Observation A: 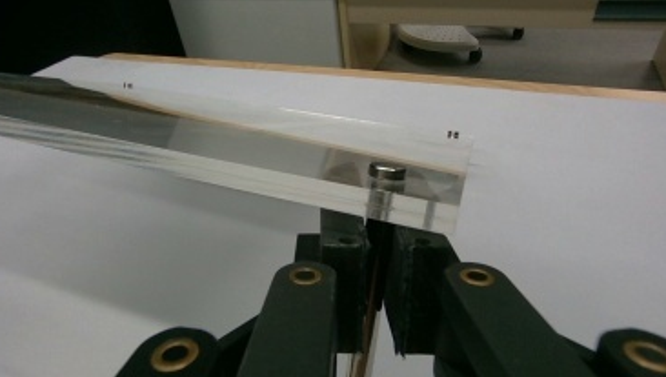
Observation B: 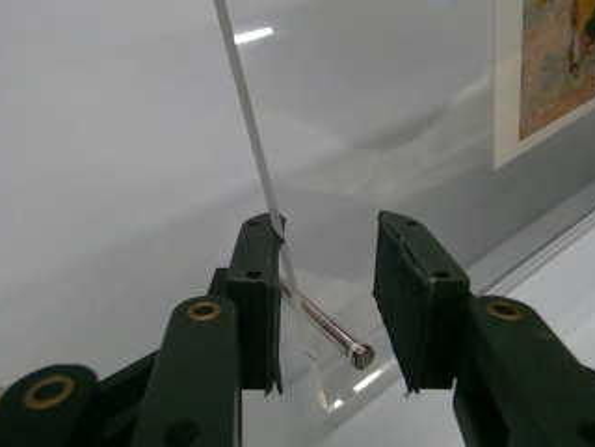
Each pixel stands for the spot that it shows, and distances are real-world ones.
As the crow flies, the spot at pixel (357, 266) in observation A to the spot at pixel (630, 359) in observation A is 1.7 inches.
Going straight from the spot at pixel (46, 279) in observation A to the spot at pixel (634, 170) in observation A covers 16.0 inches.
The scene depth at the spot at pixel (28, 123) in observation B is 7.6 inches.
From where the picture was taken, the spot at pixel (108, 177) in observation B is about 7.2 inches away.
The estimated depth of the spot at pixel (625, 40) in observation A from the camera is 67.8 inches.
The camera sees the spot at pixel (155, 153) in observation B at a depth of 7.7 inches.
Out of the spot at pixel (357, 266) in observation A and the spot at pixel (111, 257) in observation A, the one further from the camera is the spot at pixel (111, 257) in observation A.
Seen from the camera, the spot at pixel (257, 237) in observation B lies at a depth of 3.7 inches.
